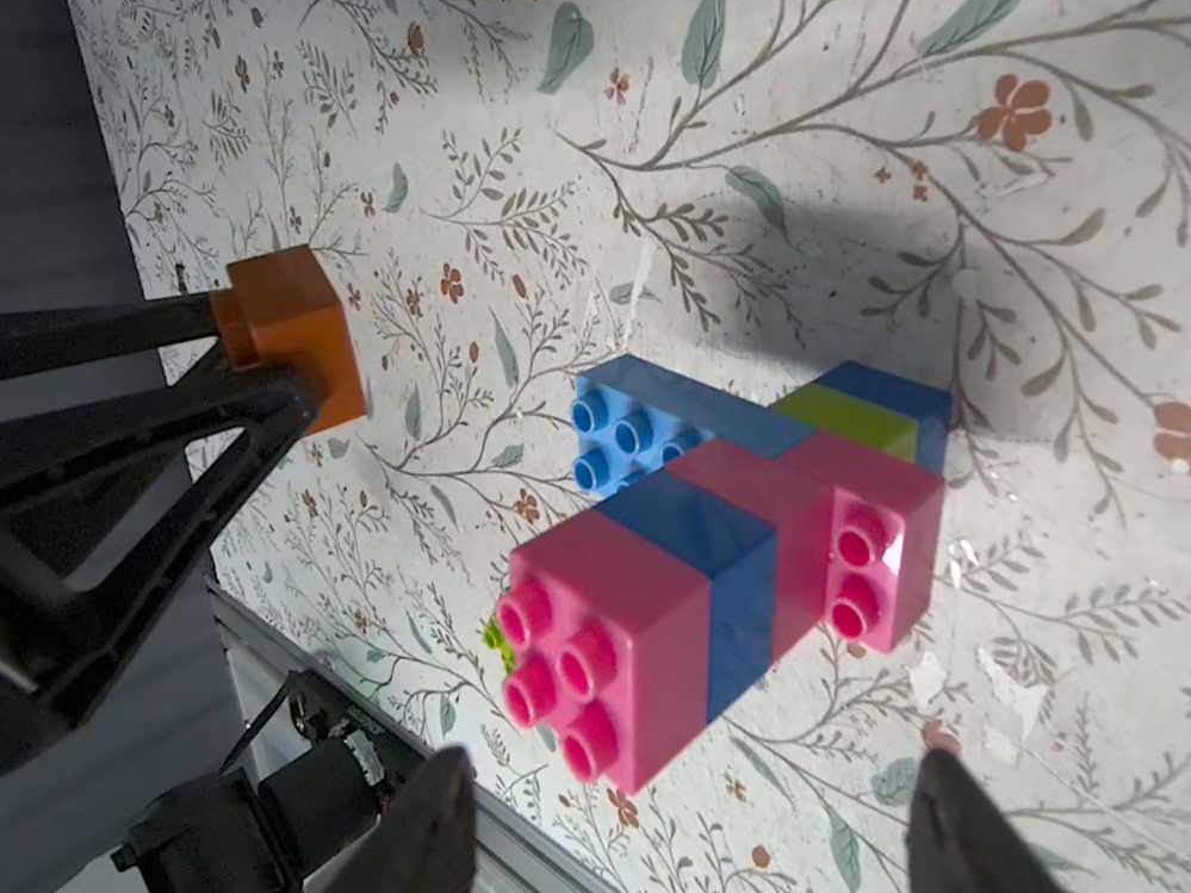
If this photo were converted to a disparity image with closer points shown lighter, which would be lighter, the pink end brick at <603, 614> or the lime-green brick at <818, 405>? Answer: the pink end brick
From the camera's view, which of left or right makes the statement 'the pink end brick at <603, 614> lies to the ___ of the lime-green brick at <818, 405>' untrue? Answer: right
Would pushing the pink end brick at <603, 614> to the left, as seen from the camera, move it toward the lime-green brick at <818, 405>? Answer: no
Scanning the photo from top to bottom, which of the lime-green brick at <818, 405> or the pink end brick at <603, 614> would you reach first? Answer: the lime-green brick
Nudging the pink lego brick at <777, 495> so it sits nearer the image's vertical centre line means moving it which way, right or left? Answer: left
